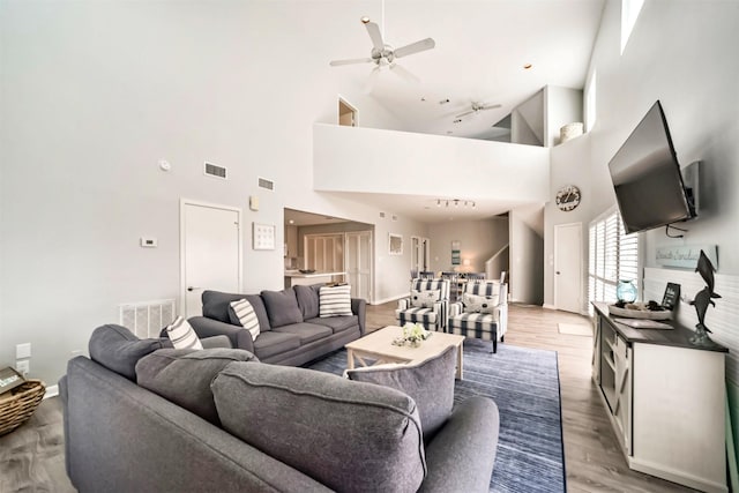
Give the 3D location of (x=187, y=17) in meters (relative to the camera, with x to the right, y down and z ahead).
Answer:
(-2.27, -2.86, 3.82)

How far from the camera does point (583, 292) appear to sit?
6.42m

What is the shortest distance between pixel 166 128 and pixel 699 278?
514 centimetres

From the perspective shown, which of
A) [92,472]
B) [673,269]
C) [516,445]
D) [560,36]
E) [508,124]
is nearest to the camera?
[92,472]

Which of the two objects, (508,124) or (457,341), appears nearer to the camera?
(457,341)

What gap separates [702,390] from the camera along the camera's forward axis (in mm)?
1706

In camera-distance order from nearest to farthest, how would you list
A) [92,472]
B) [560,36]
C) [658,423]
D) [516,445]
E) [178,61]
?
[92,472]
[658,423]
[516,445]
[178,61]
[560,36]

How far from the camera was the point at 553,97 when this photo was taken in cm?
743

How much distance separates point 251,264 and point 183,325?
2792 mm

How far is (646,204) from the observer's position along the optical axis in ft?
8.61

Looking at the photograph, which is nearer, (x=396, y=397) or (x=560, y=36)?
(x=396, y=397)

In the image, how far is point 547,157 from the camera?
7094 millimetres

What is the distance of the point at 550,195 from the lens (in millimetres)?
7094

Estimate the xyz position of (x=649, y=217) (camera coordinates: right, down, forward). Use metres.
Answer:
(2.40, -0.25, 2.62)

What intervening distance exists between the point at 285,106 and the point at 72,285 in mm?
3942

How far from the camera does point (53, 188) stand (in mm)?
2803

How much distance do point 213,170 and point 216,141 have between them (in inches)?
15.7

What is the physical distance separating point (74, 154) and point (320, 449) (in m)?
3.74

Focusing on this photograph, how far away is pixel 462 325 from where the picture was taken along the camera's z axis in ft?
13.3

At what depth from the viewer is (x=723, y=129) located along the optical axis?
1.93 metres

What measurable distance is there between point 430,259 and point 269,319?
8973mm

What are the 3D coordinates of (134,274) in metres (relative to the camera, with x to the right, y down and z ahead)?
(-2.57, 0.30, 3.35)

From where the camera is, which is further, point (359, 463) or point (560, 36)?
point (560, 36)
